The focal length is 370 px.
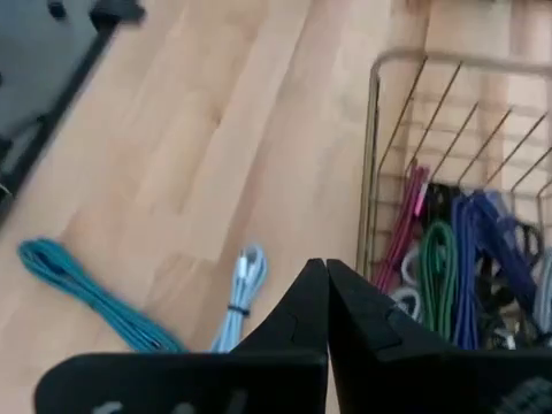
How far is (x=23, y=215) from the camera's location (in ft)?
1.122

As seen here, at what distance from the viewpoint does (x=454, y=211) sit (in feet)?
0.975

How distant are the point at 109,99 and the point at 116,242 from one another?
0.156m

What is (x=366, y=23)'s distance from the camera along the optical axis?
425mm

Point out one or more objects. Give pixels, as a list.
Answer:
- pale blue cable [240,288]
- teal braided cable [87,292]

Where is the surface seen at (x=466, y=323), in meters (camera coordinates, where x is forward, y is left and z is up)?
(0.263, -0.137, -0.084)

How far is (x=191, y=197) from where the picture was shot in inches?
13.57

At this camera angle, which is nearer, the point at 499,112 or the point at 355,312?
the point at 355,312

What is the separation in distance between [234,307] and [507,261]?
8.46 inches

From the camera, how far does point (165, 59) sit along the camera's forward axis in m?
0.410

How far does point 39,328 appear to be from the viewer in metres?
0.304

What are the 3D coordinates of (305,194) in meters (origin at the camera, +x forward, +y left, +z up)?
(0.343, -0.027, 0.011)

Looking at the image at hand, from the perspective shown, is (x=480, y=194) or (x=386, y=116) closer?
(x=480, y=194)

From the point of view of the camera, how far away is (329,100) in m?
0.384

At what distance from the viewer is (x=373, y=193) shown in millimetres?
343

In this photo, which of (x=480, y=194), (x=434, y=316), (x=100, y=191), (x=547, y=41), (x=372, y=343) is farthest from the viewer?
(x=547, y=41)

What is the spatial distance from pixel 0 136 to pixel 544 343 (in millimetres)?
463

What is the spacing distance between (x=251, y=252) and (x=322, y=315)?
245 mm
